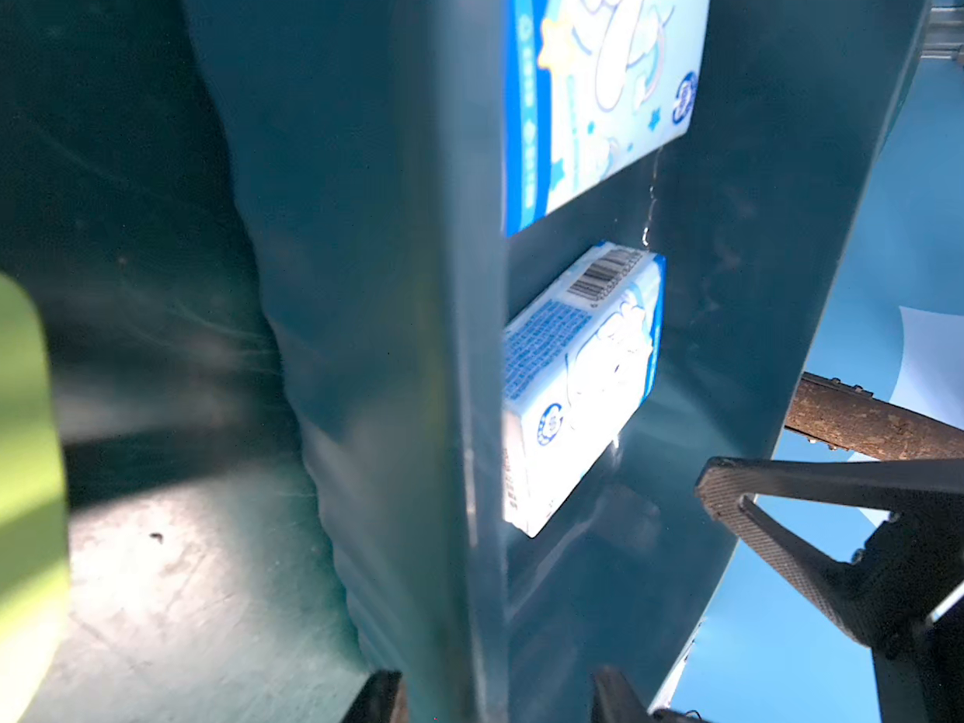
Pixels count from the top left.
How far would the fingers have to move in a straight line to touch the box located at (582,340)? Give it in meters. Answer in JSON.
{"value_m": 0.073}
